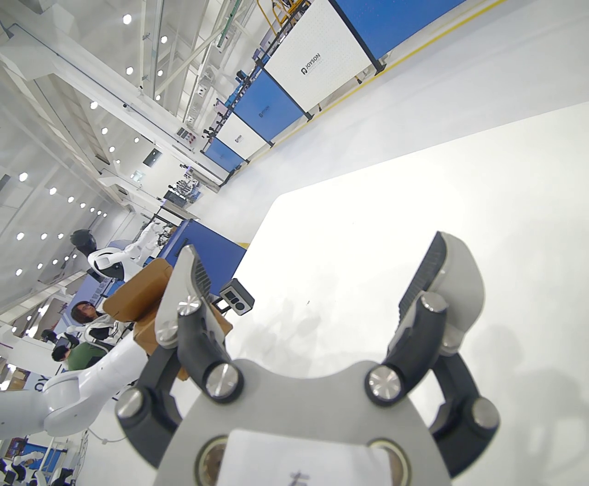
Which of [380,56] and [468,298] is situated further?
[380,56]

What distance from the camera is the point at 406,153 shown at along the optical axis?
161.0cm

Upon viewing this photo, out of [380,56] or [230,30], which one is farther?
[230,30]

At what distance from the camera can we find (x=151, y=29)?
4189mm

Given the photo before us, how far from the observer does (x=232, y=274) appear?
70.27 inches

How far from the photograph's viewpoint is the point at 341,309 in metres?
0.414

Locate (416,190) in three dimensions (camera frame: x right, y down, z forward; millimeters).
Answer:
(228, -85, 442)

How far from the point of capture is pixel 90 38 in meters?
3.471

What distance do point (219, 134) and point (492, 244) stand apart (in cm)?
579.2

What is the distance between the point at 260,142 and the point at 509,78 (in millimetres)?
4499

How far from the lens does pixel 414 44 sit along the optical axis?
2622mm

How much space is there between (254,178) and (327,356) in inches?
177.39

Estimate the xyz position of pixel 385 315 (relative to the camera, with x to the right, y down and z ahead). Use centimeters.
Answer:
(13.3, 12.8, 34.8)

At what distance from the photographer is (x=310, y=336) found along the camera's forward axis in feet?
1.409

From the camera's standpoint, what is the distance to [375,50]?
9.162 feet

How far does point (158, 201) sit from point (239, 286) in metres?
6.874

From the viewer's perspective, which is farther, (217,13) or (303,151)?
(217,13)

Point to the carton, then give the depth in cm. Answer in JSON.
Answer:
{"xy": [138, 294], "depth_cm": 26.0}
